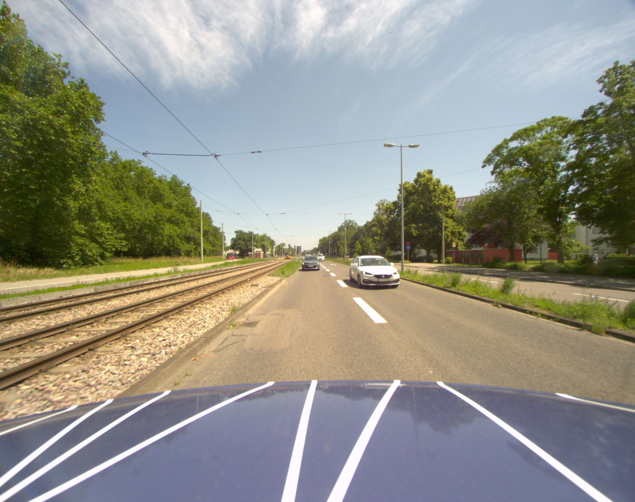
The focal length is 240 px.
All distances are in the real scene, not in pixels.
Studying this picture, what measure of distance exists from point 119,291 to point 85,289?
1426mm

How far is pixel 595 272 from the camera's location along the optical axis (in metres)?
16.0

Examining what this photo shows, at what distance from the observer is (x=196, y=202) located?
76.8 meters

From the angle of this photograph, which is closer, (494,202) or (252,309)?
(252,309)

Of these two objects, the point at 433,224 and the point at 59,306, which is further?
the point at 433,224

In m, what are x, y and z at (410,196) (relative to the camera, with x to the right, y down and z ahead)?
(19.02, -10.99, 50.67)

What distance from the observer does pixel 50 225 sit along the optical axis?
18.7 meters

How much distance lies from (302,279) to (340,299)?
26.5 ft

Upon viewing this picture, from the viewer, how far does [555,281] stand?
533 inches

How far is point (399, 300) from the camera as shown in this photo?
8245 mm

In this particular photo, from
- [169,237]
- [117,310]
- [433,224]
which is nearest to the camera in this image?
[117,310]

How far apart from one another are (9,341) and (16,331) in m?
0.79

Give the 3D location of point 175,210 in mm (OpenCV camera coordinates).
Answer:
(-31941, -9113, 55024)

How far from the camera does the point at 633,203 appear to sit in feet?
47.1

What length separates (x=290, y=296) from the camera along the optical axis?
33.0ft

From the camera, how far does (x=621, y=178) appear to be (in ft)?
44.4

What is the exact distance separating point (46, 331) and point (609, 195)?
2806 cm

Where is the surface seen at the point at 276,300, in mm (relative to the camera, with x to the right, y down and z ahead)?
(-1563, 1870, 9144)

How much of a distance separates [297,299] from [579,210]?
2037cm

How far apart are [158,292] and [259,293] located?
164 inches

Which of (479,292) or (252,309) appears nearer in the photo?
(252,309)

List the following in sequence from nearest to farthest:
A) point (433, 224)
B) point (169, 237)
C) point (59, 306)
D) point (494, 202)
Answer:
point (59, 306) < point (494, 202) < point (433, 224) < point (169, 237)

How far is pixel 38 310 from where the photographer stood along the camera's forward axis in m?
6.99
